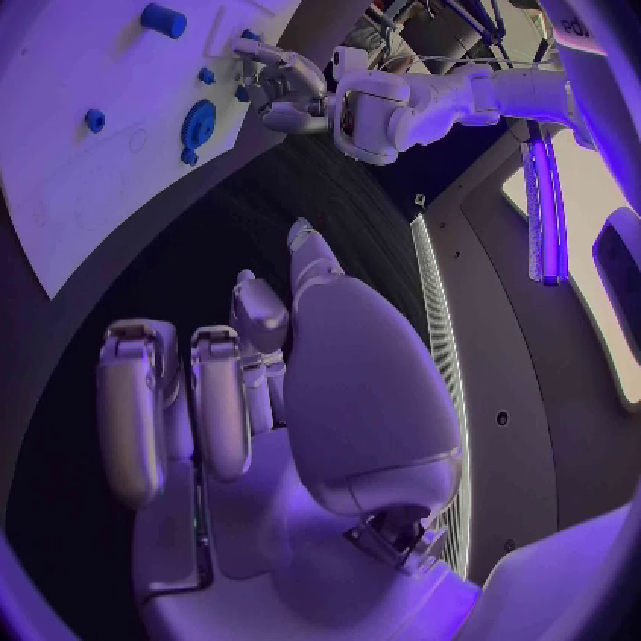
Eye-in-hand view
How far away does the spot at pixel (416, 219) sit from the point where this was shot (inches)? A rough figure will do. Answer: 103 in
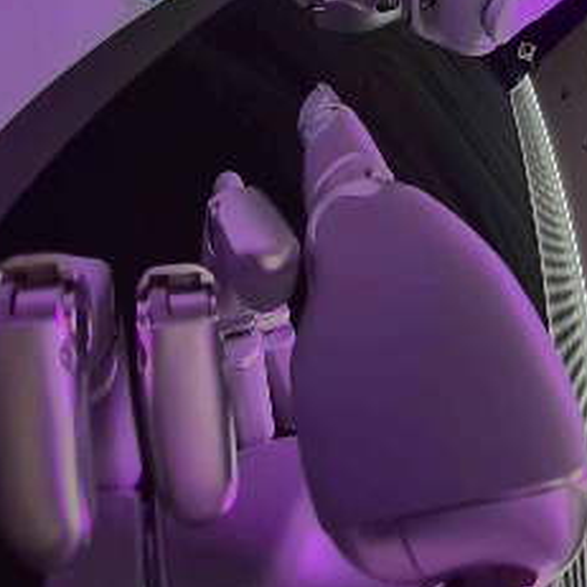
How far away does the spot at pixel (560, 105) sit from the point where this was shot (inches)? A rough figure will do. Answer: 68 in
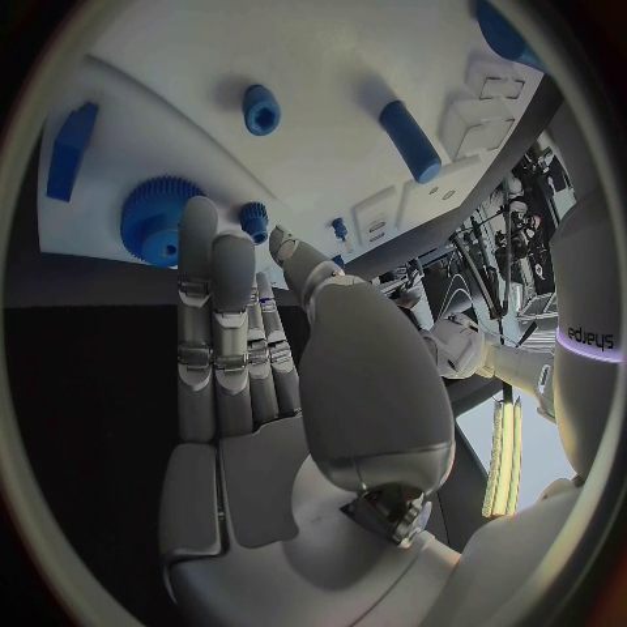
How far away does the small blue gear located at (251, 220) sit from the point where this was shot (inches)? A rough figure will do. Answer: 5 in
